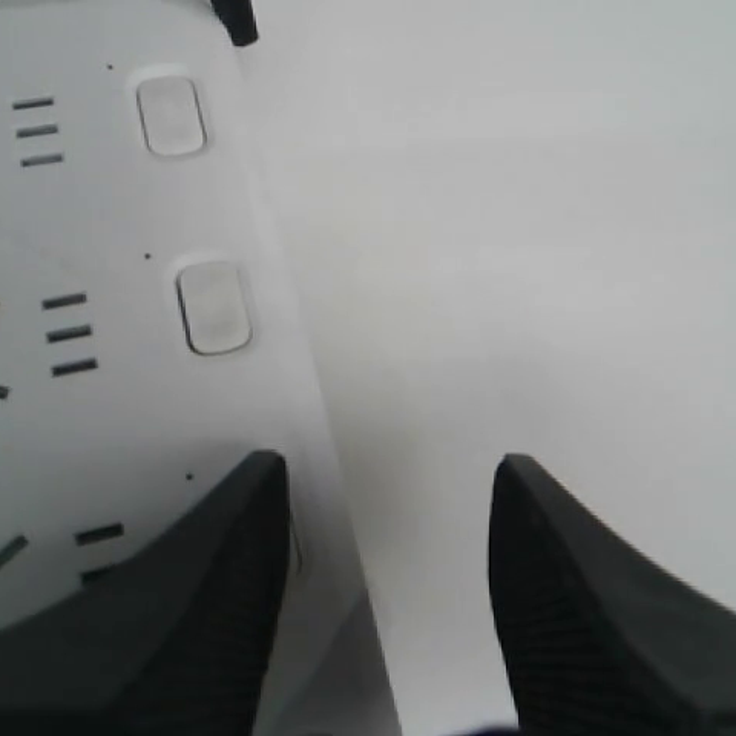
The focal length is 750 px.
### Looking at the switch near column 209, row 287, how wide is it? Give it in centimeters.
1.2

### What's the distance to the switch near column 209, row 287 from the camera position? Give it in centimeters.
14.3

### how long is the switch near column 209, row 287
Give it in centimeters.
1.8

